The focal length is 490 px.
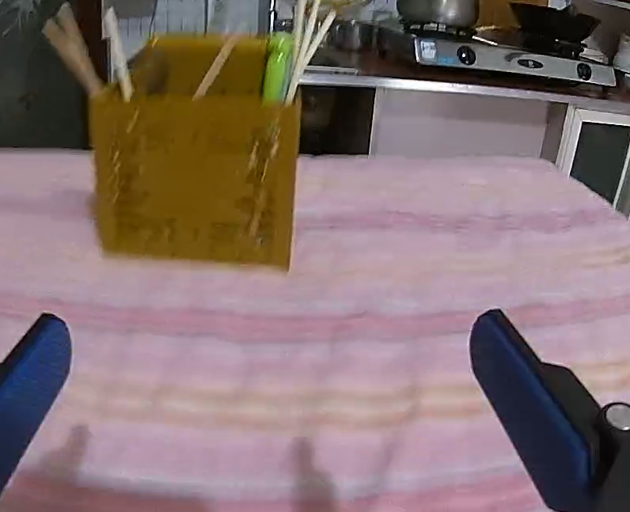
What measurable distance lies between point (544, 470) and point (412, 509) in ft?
0.50

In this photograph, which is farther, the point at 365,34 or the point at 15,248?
the point at 365,34

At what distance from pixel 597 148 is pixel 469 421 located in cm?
134.9

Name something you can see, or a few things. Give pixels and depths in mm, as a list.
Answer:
- green-handled utensil (278,68): 365 mm
- gas stove (512,56): 1171 mm
- yellow slotted utensil holder (197,180): 342 mm
- wok (555,20): 1220 mm
- wooden handle (73,52): 285 mm
- pink striped tablecloth (346,286): 360 mm

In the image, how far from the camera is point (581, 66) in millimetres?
1211

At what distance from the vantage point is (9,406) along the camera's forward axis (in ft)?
0.25

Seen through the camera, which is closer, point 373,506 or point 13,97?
point 373,506

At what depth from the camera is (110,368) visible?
10.44 inches

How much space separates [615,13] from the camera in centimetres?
154.4

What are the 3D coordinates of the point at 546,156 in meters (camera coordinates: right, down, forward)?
(0.696, -0.270, 1.320)

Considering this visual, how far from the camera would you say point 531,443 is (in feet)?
0.28

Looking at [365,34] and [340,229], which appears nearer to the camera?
[340,229]

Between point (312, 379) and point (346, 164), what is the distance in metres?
0.32

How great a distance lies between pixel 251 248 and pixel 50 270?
15.8cm

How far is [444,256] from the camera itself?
40.3 cm

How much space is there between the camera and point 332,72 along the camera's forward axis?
3.512ft

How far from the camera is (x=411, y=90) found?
1.13 m

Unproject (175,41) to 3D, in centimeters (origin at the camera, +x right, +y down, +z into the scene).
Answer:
(-11.4, -17.5, 36.2)
